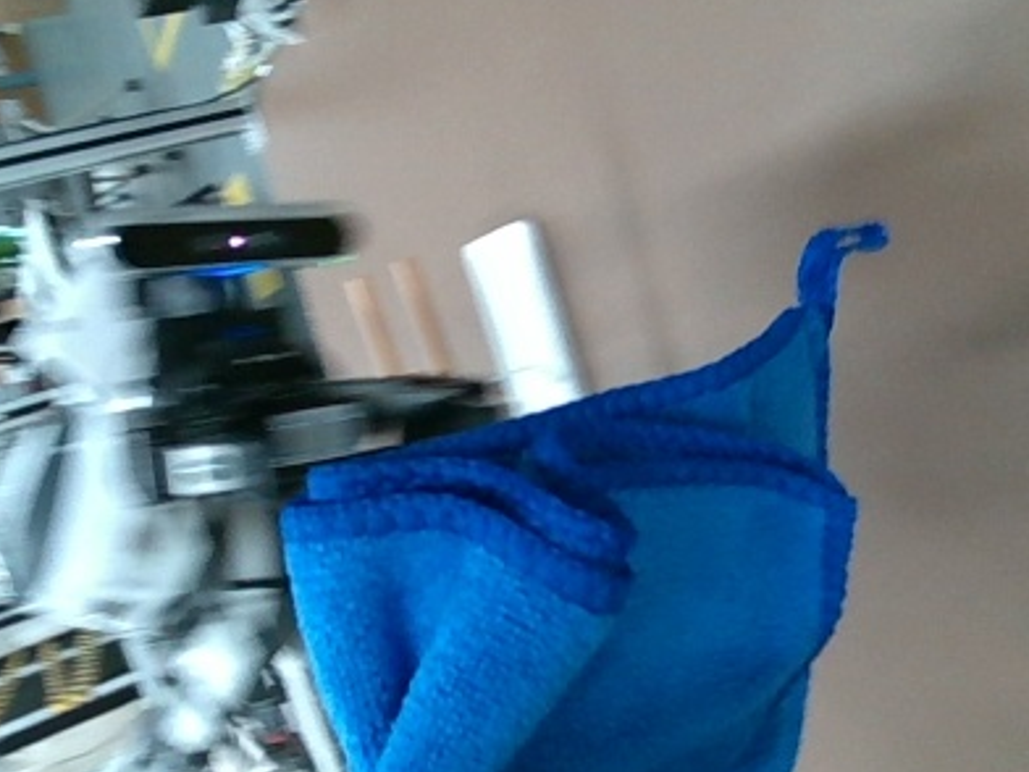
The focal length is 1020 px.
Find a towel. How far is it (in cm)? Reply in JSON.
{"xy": [570, 610], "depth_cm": 13.2}
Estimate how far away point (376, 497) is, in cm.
14.2
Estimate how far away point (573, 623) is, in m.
0.132
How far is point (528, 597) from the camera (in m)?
0.133
